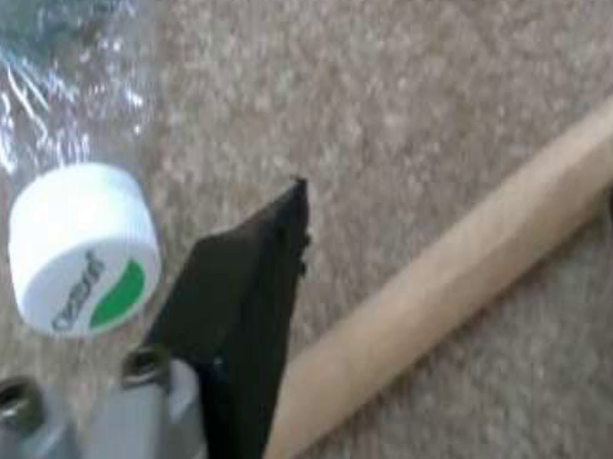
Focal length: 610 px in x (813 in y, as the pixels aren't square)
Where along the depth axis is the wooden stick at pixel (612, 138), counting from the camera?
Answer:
Depth: 0.126 m.
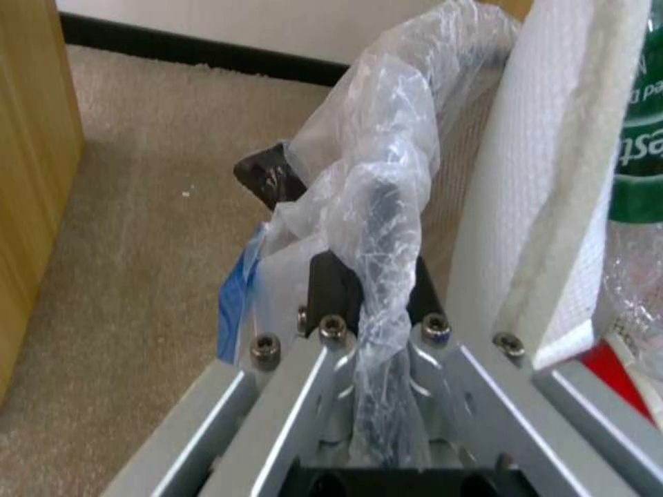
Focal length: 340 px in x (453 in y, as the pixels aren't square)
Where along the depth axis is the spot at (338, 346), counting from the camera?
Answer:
Depth: 0.097 m.
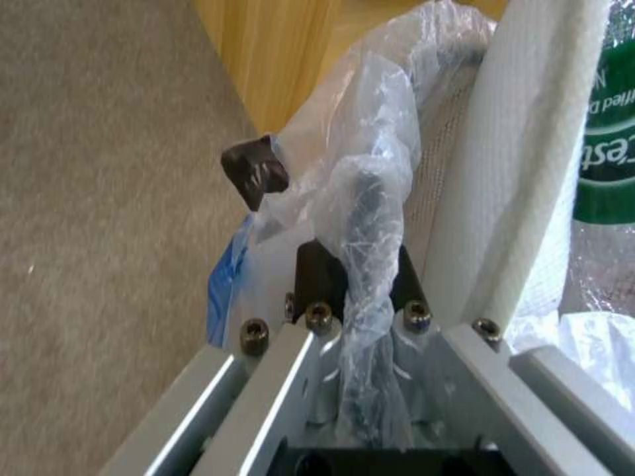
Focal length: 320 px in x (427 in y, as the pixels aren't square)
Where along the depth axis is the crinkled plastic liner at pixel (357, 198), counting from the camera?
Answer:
Depth: 0.120 m.
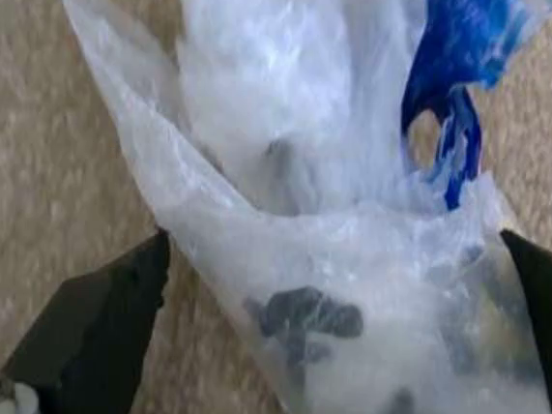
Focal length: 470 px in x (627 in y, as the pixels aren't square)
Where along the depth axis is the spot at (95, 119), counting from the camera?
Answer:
Depth: 0.166 m.
